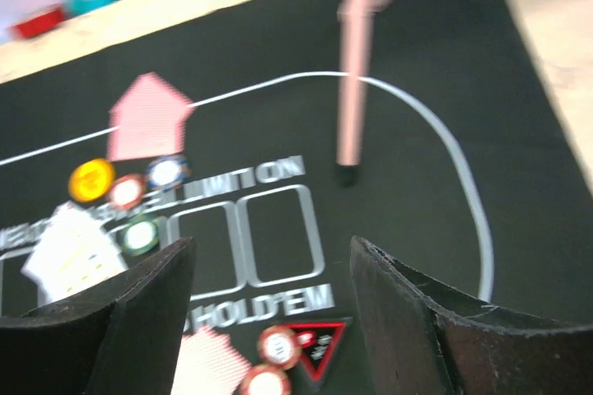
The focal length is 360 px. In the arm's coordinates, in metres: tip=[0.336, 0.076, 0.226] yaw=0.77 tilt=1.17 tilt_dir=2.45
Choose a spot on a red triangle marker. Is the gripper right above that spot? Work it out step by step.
Red triangle marker: at (319, 333)
Going straight down, the gripper lands at: (325, 301)
Gap right in the image ≈ -0.007 m
Gap up in the image ≈ -0.028 m
Image right, in the arm's axes = (cos(yaw), sin(yaw)) = (cos(0.77), sin(0.77)) = (0.718, 0.696)
Image up, in the arm's axes = (-sin(yaw), cos(yaw)) = (-0.696, 0.718)
Move = gap right × image right + gap up × image up = -0.007 × (0.718, 0.696) + (-0.028) × (-0.696, 0.718) = (0.014, -0.025) m
Target = tip + move = (0.336, 0.076) + (0.014, -0.025) = (0.350, 0.051) m
Length of the move = √(0.014² + (-0.025)²) = 0.029 m
Lined up (within 0.02 m)? 0.029 ≥ 0.02, so no
